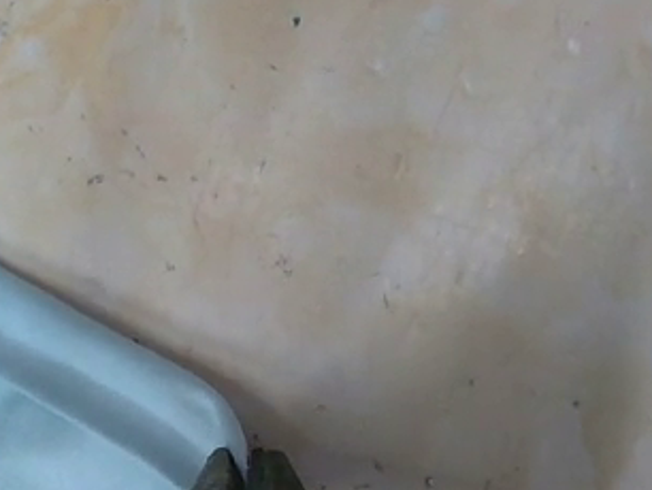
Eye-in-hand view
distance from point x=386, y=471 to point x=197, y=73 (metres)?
That's roughly 0.076m.
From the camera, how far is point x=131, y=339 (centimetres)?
That's 15.7cm.
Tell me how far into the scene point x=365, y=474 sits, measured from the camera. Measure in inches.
Approximately 5.6in.
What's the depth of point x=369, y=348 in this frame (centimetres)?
Point x=369, y=348 sits about 14.0cm away.
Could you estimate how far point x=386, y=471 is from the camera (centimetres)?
Around 14.0cm.
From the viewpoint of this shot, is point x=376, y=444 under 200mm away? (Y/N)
Y
